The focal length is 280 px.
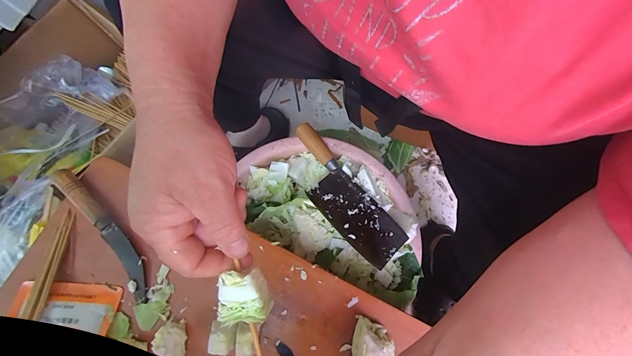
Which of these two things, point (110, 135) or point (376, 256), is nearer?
point (376, 256)

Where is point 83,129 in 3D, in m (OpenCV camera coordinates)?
(-0.510, -0.106, 0.624)

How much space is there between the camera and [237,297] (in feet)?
0.647

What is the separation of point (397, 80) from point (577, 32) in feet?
0.326

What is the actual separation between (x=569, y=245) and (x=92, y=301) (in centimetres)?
49.8

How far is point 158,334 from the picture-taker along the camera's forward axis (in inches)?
13.44

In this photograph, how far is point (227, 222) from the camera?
0.183 metres

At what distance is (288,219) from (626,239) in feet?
1.298

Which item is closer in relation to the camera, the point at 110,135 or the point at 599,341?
the point at 599,341

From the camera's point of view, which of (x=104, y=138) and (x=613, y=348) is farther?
(x=104, y=138)

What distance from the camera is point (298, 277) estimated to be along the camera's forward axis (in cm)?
38.6

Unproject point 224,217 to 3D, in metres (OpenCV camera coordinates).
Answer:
(-0.058, 0.025, 0.181)

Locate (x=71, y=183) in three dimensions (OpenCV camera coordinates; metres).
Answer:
(-0.330, 0.008, 0.383)

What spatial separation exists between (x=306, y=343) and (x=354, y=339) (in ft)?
0.209

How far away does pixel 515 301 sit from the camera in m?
0.184

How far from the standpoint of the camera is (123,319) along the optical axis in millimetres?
365

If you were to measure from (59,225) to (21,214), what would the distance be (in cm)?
14.1

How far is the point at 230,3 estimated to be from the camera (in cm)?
23.5

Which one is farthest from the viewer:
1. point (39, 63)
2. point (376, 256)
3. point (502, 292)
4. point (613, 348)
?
point (39, 63)

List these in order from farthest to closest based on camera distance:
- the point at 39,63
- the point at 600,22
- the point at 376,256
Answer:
1. the point at 39,63
2. the point at 376,256
3. the point at 600,22

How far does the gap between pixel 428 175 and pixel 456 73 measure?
1.813 ft

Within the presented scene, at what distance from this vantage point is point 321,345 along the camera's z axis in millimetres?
369

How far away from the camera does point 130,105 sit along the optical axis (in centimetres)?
68.1
